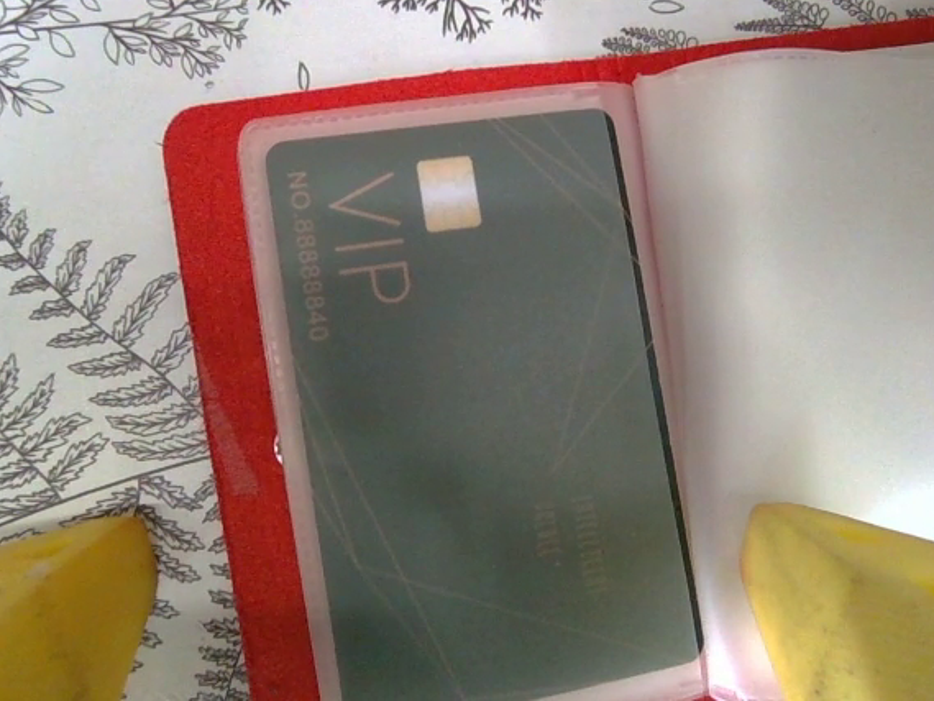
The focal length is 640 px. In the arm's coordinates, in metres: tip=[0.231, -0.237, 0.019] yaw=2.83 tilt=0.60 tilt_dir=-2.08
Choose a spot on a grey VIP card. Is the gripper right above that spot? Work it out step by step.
Grey VIP card: at (486, 437)
Going straight down, the gripper lands at: (444, 542)
Gap right in the picture: about 0.007 m
Gap up in the picture: about 0.015 m
Picture right, in the arm's axes = (cos(yaw), sin(yaw)) = (cos(2.83), sin(2.83)) = (-0.952, 0.307)
Picture up, in the arm's axes = (-sin(yaw), cos(yaw)) = (-0.307, -0.952)
Move = gap right * picture right + gap up * picture up = 0.007 * (-0.952, 0.307) + 0.015 * (-0.307, -0.952) = (-0.011, -0.012) m
Target = tip + move = (0.231, -0.237) + (-0.011, -0.012) = (0.220, -0.249) m
Length of the move = sqrt((-0.011)^2 + (-0.012)^2) = 0.016 m
Lined up (within 0.02 m)? 0.016 < 0.02, so yes
